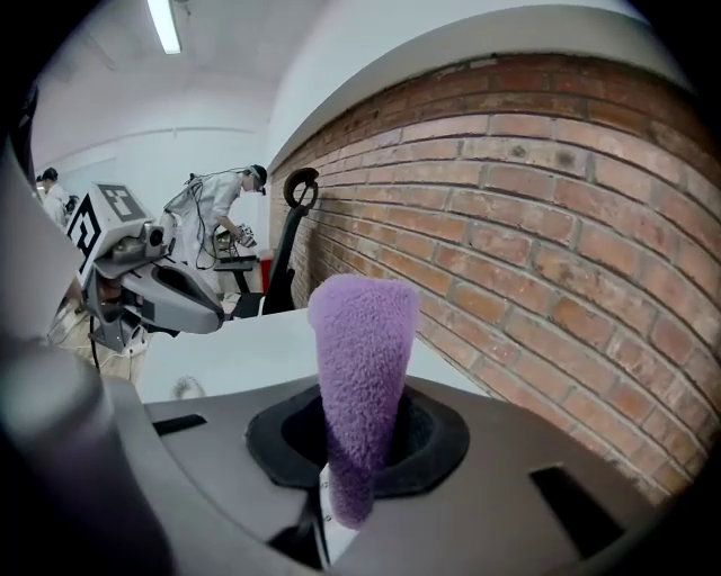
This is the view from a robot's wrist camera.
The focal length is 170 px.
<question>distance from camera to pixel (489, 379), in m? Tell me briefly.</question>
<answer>From where the picture was taken, pixel (489, 379) is about 0.28 m away.</answer>
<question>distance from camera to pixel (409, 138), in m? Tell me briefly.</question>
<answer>From where the picture was taken, pixel (409, 138) is about 0.36 m away.</answer>
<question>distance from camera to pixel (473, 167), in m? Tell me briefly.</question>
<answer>From where the picture was taken, pixel (473, 167) is about 0.26 m away.</answer>
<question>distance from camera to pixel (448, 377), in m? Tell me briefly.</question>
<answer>From where the picture was taken, pixel (448, 377) is about 0.31 m away.</answer>
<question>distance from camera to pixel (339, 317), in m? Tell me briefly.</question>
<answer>From where the picture was taken, pixel (339, 317) is about 0.06 m away.</answer>
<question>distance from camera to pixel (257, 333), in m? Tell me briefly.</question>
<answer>From where the picture was taken, pixel (257, 333) is about 0.33 m away.</answer>
